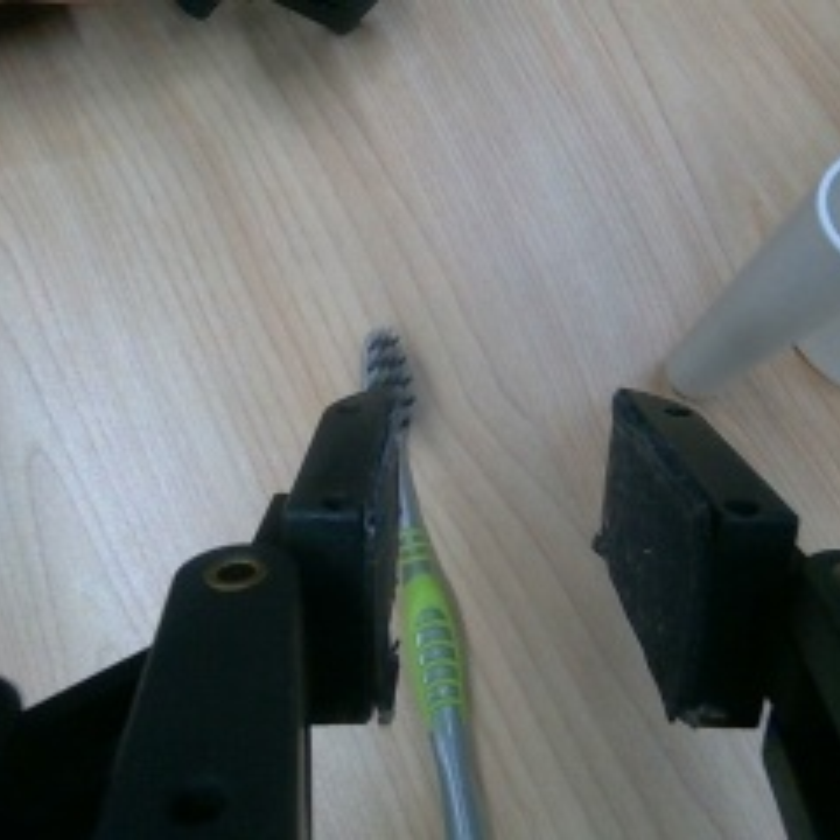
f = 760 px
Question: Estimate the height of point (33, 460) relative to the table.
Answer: It's 0.0 cm up.

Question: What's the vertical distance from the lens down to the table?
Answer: The camera is at 21.1 cm.

